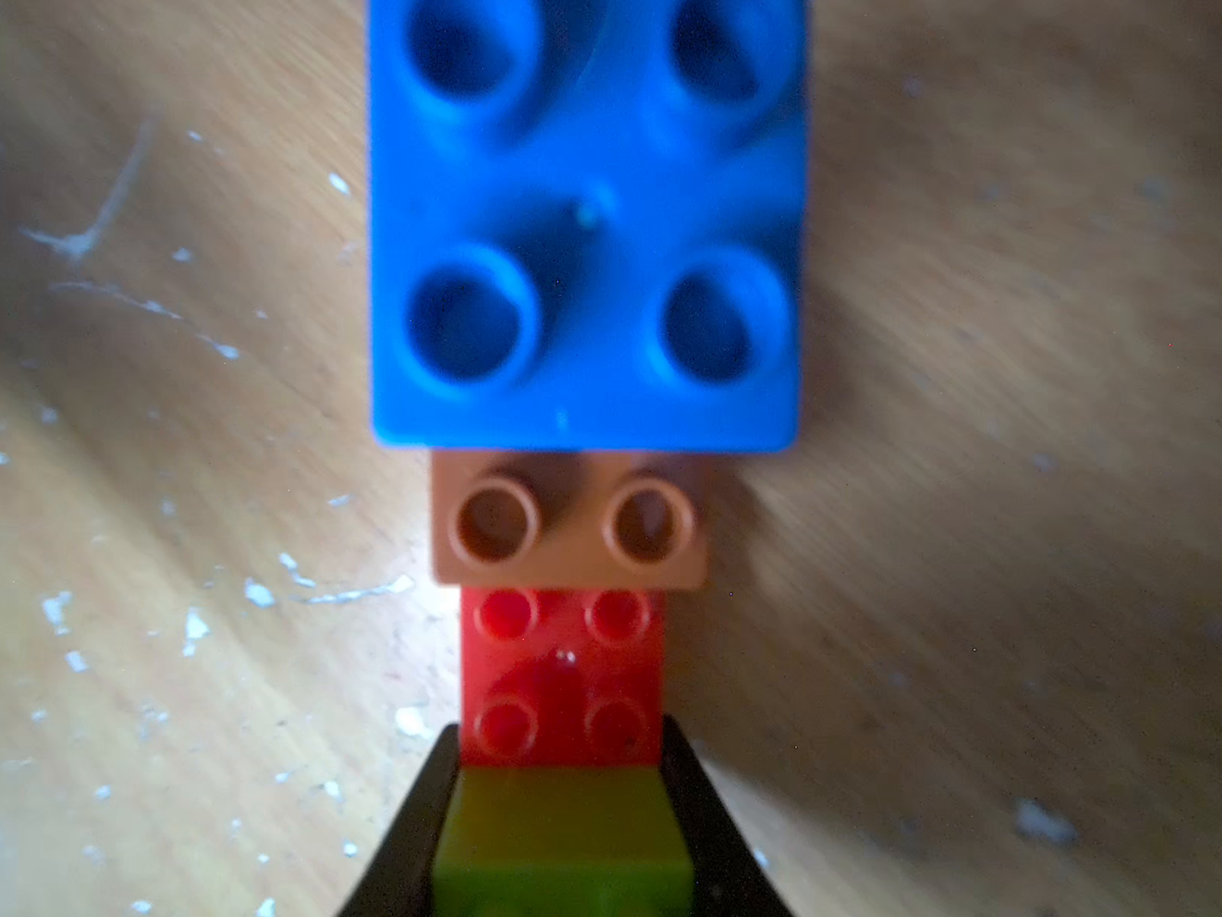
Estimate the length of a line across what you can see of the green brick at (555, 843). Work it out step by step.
Physical size ≈ 2.9 cm
Edges: (439, 843), (683, 843)
Apparent size = 683 - 439 = 244 px
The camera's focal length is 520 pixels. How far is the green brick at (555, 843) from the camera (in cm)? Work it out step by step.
Distance = focal length · physical size / apparent size = 520 · 2.9 / 244 = 6.2 cm
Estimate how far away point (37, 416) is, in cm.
15.2
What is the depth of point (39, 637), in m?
0.165
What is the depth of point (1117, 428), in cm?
7.4
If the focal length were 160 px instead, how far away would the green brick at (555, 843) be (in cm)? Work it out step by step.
Distance = focal length · physical size / apparent size = 160 · 2.9 / 244 = 1.9 cm
